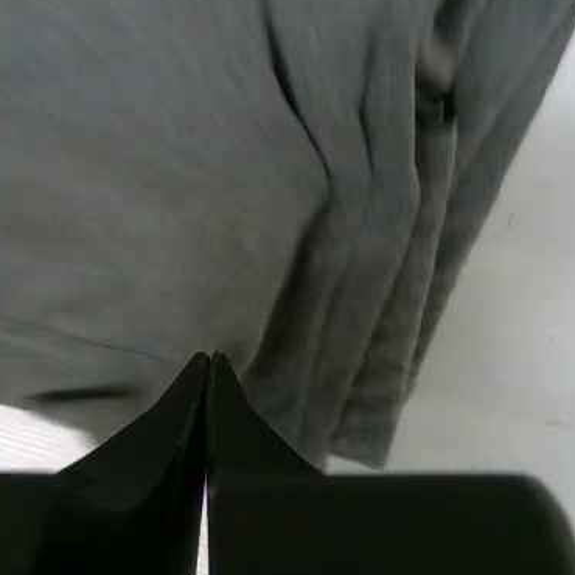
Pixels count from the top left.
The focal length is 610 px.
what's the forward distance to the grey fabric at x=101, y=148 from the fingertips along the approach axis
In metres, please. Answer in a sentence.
Along the gripper's pointing direction, the grey fabric at x=101, y=148 lies ahead of the fingertips by 0.094 meters.
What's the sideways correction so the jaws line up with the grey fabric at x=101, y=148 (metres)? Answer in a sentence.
In the left-right direction, the grey fabric at x=101, y=148 is displaced from the claw by 0.041 meters left.
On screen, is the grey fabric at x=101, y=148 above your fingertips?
Yes.
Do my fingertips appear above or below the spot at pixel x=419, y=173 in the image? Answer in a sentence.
In the image, the fingertips are below the spot at pixel x=419, y=173.
